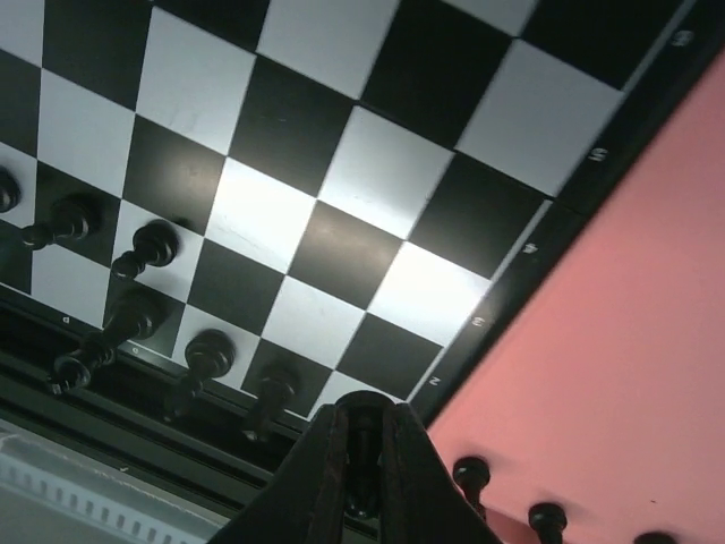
The z-distance from the camera to the surface at (35, 307) is 19 centimeters.
From the surface at (478, 235) to the surface at (510, 494) it is 14 centimeters.
When the surface at (536, 126) and the surface at (286, 380) are compared by camera distance, the farther is the surface at (286, 380).
Of the surface at (510, 494) and the surface at (47, 253), the more remote from the camera is the surface at (510, 494).
Between the surface at (536, 126) and the surface at (47, 253), the distance is 18 centimeters.
The z-distance from the camera to the surface at (153, 519) is 28 centimeters.
Along the camera's viewing axis, the surface at (478, 235) is 14 centimeters out.
